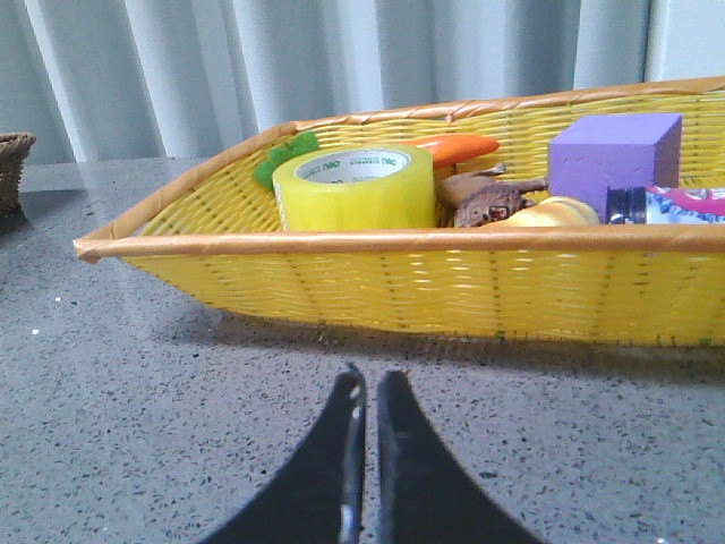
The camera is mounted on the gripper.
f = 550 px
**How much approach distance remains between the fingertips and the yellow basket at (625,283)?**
9.4 cm ahead.

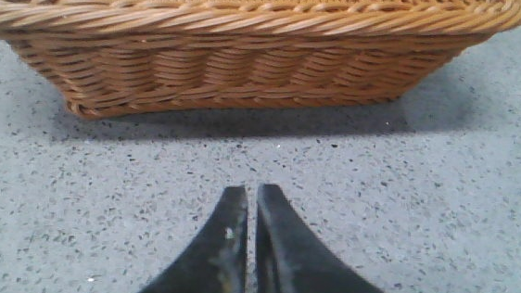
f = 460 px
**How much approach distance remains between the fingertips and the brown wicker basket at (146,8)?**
7.1 cm ahead.

